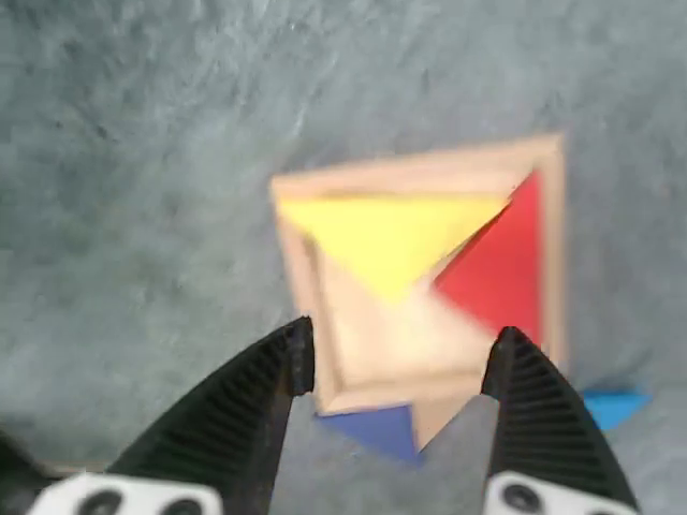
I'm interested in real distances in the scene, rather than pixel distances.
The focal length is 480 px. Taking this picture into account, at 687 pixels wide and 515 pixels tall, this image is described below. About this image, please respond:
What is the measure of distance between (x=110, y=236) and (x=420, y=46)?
0.501 feet

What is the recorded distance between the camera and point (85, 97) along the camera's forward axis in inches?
7.52

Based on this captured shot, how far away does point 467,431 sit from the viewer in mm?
258

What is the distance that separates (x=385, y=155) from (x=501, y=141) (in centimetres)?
4.9

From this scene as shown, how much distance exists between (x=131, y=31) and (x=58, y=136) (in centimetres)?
5.2

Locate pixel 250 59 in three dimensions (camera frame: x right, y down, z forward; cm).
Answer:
(-4.0, -7.7, 18.9)

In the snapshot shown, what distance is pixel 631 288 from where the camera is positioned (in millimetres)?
231

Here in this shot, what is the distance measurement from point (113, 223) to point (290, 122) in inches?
3.48

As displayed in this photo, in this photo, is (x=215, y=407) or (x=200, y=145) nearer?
(x=215, y=407)

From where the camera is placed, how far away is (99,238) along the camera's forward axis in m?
0.212

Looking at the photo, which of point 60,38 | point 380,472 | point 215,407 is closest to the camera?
point 215,407

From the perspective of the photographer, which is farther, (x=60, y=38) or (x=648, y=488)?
(x=648, y=488)

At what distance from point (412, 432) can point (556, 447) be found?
0.592 feet

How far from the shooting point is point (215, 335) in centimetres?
23.2

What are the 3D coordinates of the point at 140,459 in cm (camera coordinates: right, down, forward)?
(-3.5, 3.3, 7.9)

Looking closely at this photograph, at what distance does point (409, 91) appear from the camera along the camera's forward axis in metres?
0.196

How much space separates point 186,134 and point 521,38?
0.456 feet

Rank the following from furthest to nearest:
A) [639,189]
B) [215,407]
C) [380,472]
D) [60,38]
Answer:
[380,472]
[639,189]
[60,38]
[215,407]

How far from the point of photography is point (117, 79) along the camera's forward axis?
0.189 metres

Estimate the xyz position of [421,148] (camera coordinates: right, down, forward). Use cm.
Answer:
(2.8, -4.6, 20.4)

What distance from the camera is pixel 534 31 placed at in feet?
0.626

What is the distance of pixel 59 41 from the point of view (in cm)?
18.3

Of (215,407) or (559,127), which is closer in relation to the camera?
(215,407)
